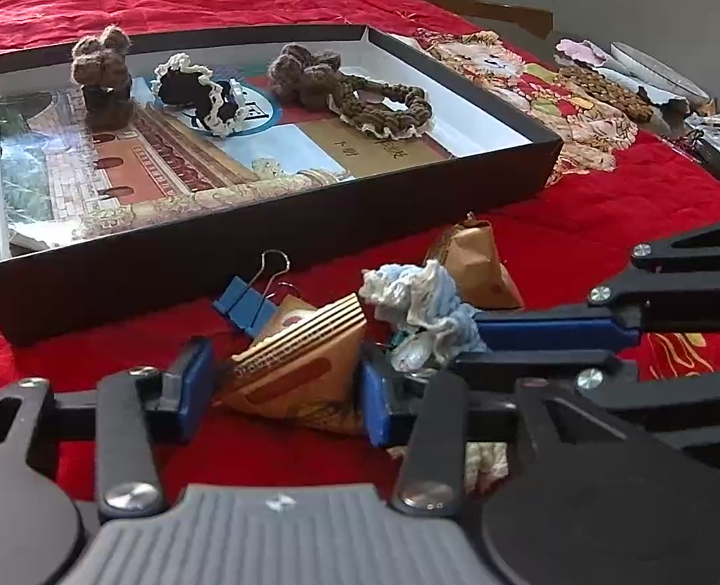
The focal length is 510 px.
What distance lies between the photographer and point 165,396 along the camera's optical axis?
10.8cm

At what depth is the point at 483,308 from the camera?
0.212 m

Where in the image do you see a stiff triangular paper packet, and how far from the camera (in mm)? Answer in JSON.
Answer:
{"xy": [308, 364], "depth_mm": 143}

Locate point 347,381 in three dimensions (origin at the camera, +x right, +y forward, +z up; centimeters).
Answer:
(-0.3, 14.7, -2.6)

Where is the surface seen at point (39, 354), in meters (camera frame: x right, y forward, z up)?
(-0.113, 0.155, -0.026)

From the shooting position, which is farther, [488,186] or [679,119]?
[679,119]

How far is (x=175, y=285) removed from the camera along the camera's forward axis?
7.11 inches

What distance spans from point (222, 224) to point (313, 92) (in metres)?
0.174

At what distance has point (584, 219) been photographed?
0.309 meters

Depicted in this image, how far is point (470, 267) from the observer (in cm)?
20.7

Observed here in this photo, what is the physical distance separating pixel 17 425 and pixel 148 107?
0.880 ft

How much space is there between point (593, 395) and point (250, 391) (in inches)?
3.86

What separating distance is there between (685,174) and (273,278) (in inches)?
17.14

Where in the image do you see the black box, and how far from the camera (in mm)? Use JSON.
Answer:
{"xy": [165, 264], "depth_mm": 171}

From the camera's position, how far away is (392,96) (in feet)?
1.124

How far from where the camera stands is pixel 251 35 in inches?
13.48

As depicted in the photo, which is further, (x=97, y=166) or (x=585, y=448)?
(x=97, y=166)

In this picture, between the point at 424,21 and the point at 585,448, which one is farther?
the point at 424,21

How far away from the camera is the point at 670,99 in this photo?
0.663m
